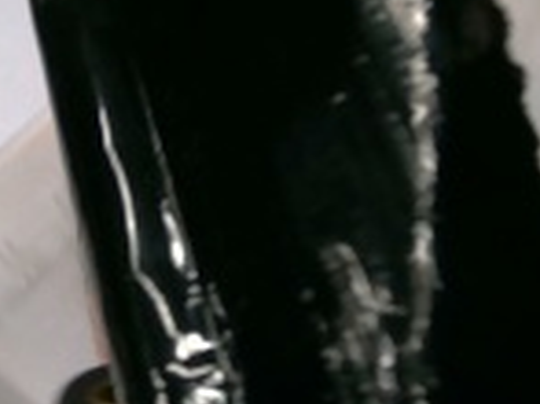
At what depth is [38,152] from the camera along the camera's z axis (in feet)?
0.748

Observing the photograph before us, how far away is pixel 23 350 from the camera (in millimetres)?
242

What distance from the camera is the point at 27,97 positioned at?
288 millimetres

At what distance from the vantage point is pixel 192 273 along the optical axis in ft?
0.210

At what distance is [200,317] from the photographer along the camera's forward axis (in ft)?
0.208

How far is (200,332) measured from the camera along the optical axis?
2.49 inches
